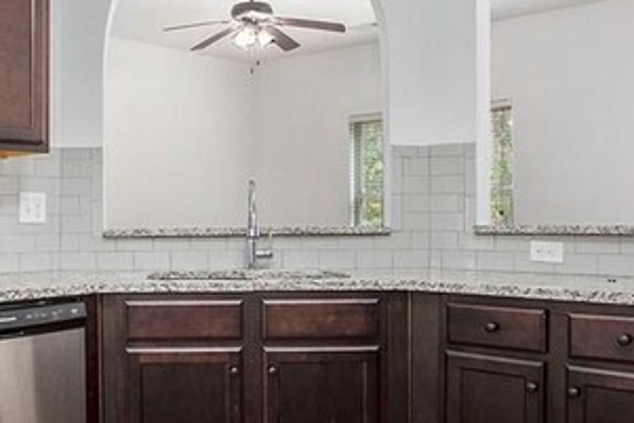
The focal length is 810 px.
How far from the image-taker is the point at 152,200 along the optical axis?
7.53 metres

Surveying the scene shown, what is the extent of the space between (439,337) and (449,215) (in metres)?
0.64

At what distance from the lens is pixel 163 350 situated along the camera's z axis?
2697 millimetres

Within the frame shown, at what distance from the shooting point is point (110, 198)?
287 inches

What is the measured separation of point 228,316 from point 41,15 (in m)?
1.25

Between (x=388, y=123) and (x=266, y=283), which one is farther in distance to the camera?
(x=388, y=123)

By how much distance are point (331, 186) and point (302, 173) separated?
371 millimetres

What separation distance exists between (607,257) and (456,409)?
75 centimetres

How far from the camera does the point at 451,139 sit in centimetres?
328

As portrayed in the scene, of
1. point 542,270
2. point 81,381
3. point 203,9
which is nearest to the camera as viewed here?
point 81,381

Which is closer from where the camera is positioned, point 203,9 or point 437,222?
point 437,222

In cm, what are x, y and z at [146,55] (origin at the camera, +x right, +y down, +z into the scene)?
(-162, -148, 755)

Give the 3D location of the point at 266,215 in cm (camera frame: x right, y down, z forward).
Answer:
(-52, 4, 822)

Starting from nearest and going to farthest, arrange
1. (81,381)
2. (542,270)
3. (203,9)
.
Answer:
(81,381)
(542,270)
(203,9)

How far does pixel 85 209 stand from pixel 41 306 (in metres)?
0.75

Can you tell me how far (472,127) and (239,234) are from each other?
100cm

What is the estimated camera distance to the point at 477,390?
107 inches

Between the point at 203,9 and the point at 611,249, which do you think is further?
the point at 203,9

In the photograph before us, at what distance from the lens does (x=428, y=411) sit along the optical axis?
2.81 metres

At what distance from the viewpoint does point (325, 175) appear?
321 inches

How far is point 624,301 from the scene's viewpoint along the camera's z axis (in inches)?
95.5

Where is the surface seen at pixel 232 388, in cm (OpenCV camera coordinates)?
(-29, 60, 273)

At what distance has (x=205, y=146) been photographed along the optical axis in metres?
8.13
